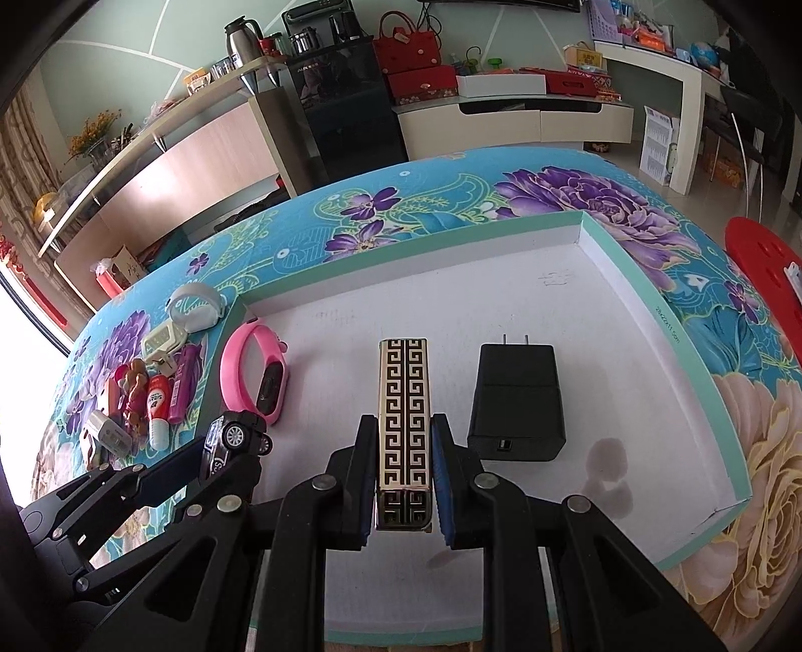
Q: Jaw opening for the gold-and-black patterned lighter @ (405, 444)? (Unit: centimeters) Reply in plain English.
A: 1.8 centimetres
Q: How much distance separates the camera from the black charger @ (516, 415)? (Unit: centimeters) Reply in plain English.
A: 12.1 centimetres or so.
